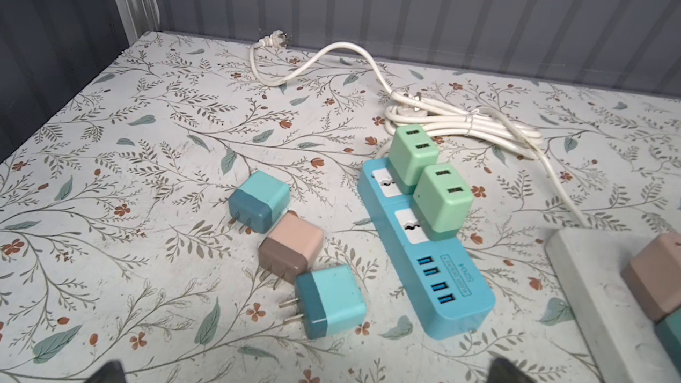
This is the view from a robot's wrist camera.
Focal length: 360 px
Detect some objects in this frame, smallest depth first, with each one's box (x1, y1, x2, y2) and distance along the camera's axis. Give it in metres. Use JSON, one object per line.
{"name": "blue plastic object", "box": [296, 265, 367, 340], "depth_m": 0.265}
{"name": "blue power strip", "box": [358, 159, 496, 340], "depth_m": 0.269}
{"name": "green power adapter", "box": [412, 163, 475, 241], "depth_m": 0.271}
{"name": "blue plastic object", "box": [228, 171, 290, 233], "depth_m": 0.328}

